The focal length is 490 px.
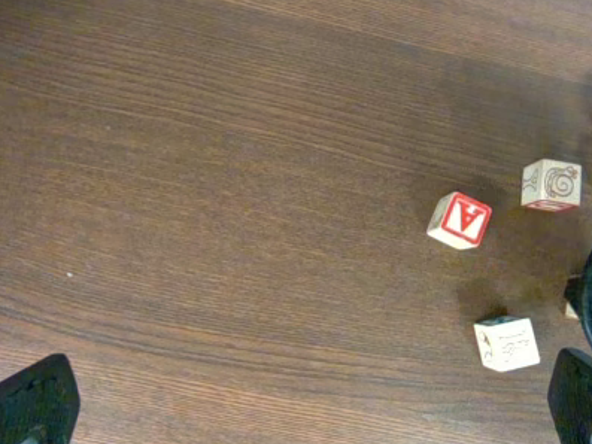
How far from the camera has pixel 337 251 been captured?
35.4cm

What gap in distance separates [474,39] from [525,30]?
4.6 cm

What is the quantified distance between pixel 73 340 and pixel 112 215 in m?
0.089

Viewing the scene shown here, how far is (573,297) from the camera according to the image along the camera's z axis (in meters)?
0.337

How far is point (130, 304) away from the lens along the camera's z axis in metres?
0.341

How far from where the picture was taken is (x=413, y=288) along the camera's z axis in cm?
35.3

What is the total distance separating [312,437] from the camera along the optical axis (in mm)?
334

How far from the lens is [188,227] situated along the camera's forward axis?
35.1 centimetres

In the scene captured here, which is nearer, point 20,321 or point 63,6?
point 20,321

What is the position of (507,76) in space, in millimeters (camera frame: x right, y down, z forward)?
(172, -118, 382)

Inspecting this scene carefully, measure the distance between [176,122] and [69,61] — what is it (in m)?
0.093

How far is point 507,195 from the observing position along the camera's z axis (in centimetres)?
36.7

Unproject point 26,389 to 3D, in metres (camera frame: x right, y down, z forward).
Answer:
(-0.044, 0.027, 0.081)

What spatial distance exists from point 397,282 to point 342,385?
8.3 centimetres

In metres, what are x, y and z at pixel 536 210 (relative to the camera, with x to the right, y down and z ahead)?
(0.186, -0.009, 0.366)

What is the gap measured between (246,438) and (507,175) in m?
0.273

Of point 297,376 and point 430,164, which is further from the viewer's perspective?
point 430,164

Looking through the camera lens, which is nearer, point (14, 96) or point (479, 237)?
point (479, 237)

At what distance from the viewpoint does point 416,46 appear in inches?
15.03

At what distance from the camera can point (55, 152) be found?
1.162 feet

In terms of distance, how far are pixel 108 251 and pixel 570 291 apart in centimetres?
33.3
